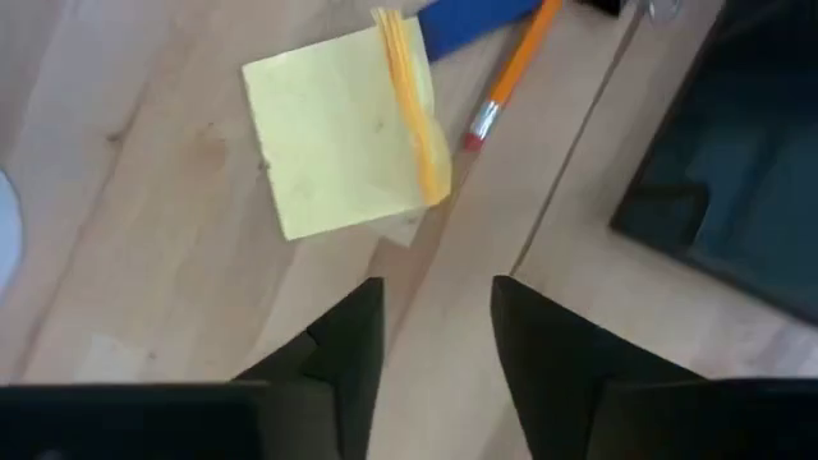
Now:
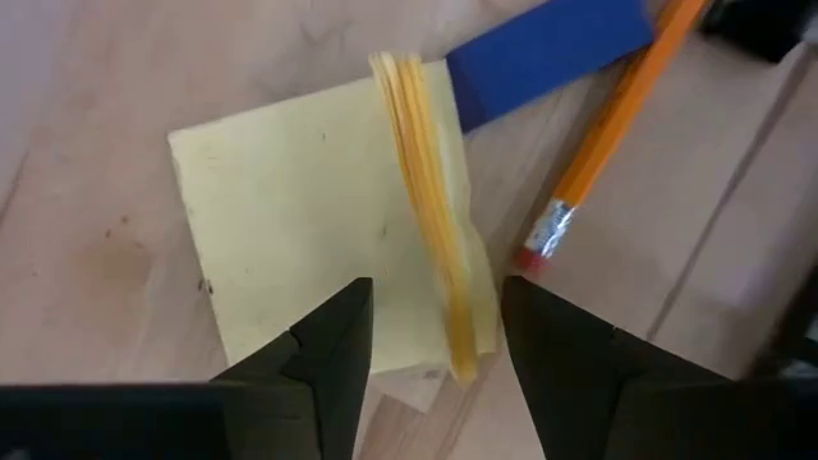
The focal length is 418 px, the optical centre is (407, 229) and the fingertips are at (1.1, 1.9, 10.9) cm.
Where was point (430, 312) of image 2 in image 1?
[408, 177]
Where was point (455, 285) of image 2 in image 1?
[424, 155]
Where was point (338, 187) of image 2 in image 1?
[351, 98]
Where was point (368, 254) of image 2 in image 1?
[370, 141]
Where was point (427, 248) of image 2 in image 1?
[407, 134]
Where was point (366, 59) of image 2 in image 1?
[369, 13]
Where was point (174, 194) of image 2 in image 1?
[244, 105]
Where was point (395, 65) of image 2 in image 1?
[387, 19]
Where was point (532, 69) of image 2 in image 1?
[469, 23]
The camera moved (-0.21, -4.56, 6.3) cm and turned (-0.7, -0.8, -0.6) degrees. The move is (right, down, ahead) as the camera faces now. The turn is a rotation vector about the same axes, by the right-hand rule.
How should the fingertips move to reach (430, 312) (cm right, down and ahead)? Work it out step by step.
Same point in image 1: (408, 177)
Lens distortion: small
Corrected for the turn = (408, 177) rotated by (0.7, 0.8, 0.6) degrees = (414, 172)
Parallax in y = 172 - 312 = -140 px
Pixels from centre = 172 - 229 = -57 px
Depth = (focal length · move down - pixels from centre · move ahead) / parallax = (418 · (-4.56) - (-57) · 6.3) / (-140) = (-1906.08 - (-359.1)) / (-140) = -1546.98 / (-140) = 11.0 cm
Right of the camera = (x - centre x) · depth / focal length = (430 - 407) · 11.0 / 418 = 0.6 cm
Down from the camera = (y - centre y) · depth / focal length = (312 - 229) · 11.0 / 418 = 2.2 cm
From the fingertips = (right, down, depth) - fingertips = (0.6, 2.2, 11.0) - (1.1, 1.9, 10.9) = (-0.5, 0.3, 0.1) cm
Between the fingers? yes
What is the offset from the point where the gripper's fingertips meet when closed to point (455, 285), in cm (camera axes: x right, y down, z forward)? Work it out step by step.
Same point in image 1: (424, 155)
Lens distortion: small
Corrected for the turn = (424, 155) rotated by (0.7, 0.8, 0.6) degrees = (431, 150)
Parallax in y = 150 - 285 = -135 px
Pixels from centre = 150 - 229 = -79 px
Depth = (focal length · move down - pixels from centre · move ahead) / parallax = (418 · (-4.56) - (-79) · 6.3) / (-135) = (-1906.08 - (-497.7)) / (-135) = -1408.38 / (-135) = 10.4 cm
Right of the camera = (x - centre x) · depth / focal length = (455 - 407) · 10.4 / 418 = 1.2 cm
Down from the camera = (y - centre y) · depth / focal length = (285 - 229) · 10.4 / 418 = 1.4 cm
From the fingertips = (right, down, depth) - fingertips = (1.2, 1.4, 10.4) - (1.1, 1.9, 10.9) = (0.1, -0.5, -0.5) cm
Between the fingers? yes
